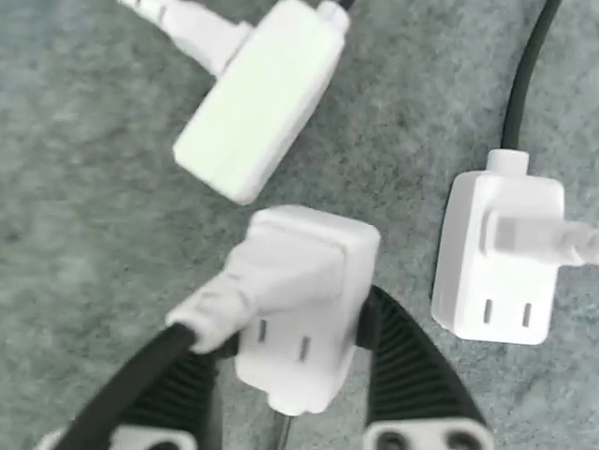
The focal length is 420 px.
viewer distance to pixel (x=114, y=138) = 12.9 cm
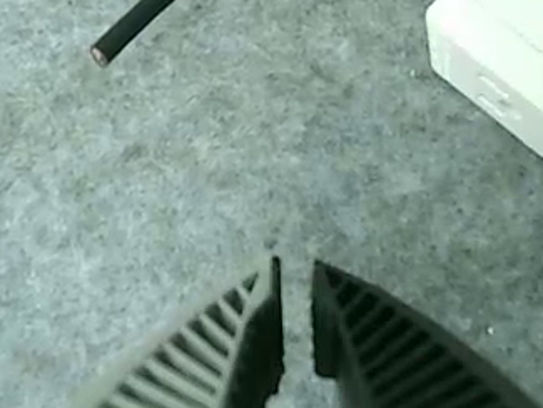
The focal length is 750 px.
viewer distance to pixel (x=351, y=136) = 17.7 cm
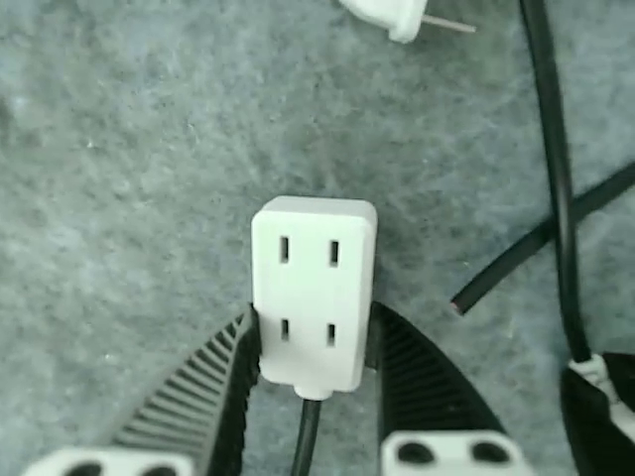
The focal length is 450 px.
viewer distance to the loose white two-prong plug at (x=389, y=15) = 10.3 cm
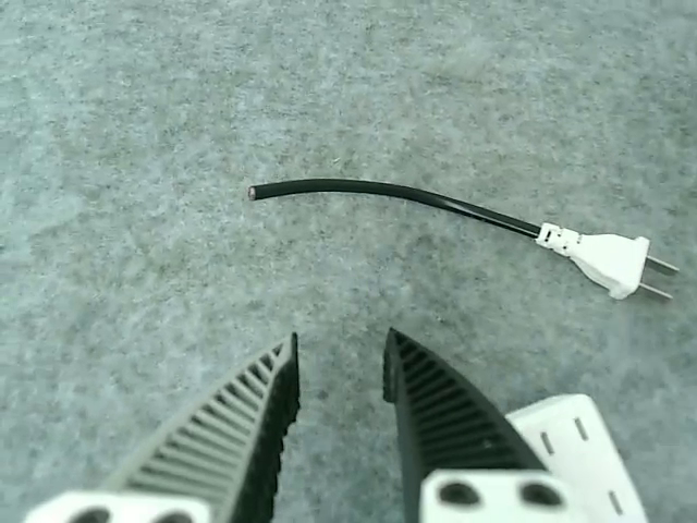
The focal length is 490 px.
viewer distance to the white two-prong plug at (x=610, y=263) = 18.7 cm
